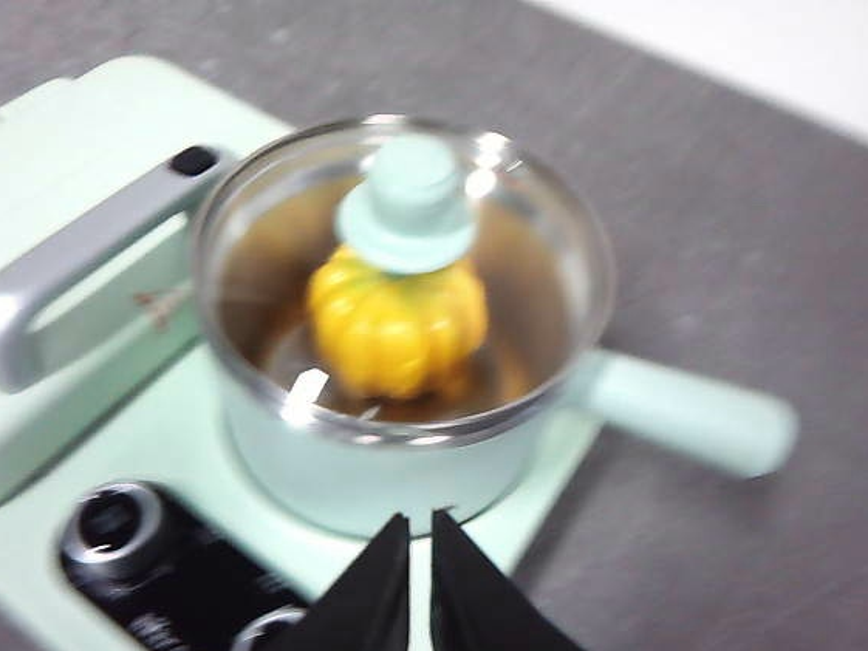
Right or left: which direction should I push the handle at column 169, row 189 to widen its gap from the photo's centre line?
left
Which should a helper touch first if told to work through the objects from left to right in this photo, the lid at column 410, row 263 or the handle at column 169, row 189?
the handle
